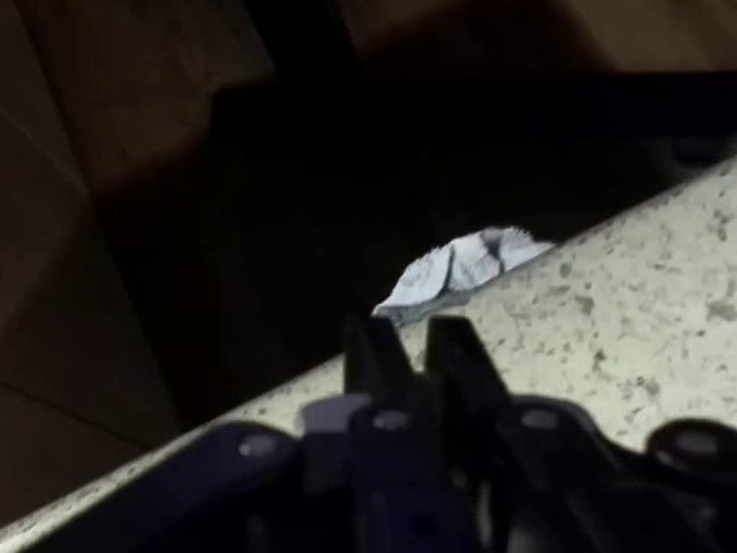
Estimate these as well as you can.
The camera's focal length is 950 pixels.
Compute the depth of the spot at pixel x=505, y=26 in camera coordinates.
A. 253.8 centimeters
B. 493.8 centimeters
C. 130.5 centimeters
C
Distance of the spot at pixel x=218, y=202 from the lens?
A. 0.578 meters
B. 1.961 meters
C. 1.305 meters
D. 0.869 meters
C
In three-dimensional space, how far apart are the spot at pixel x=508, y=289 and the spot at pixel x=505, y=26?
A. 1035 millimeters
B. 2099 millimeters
A
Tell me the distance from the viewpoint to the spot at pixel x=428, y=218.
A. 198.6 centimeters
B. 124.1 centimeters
B
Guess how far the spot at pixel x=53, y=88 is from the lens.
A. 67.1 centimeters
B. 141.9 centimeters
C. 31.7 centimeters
B
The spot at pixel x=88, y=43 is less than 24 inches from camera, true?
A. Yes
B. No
B
